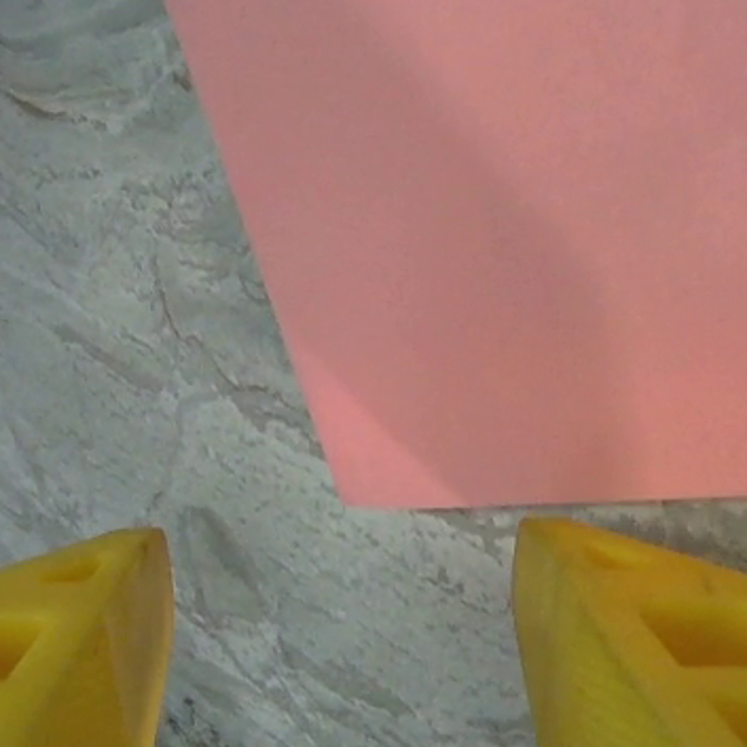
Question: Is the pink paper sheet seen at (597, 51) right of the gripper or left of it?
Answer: right

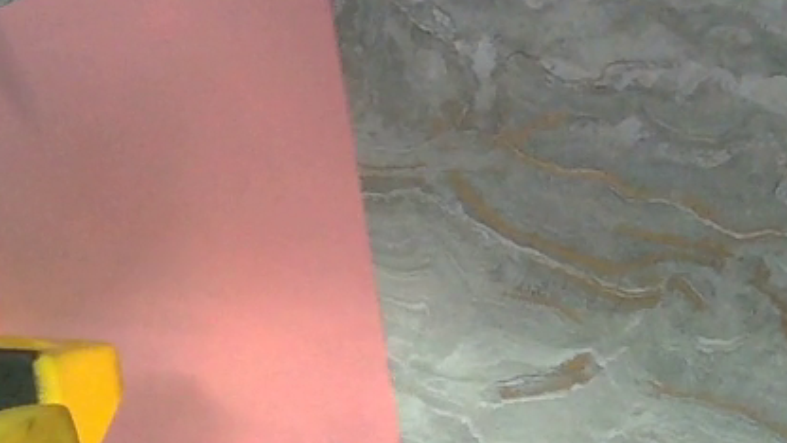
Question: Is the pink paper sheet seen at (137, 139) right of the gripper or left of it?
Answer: left

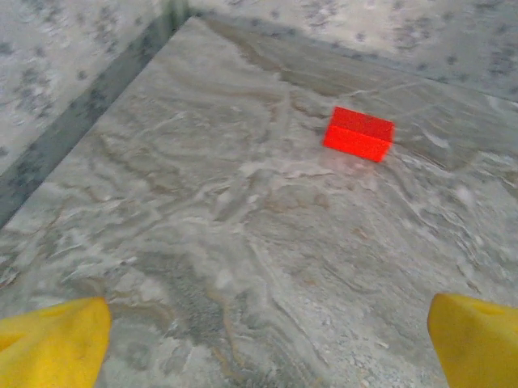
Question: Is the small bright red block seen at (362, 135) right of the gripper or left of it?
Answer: right

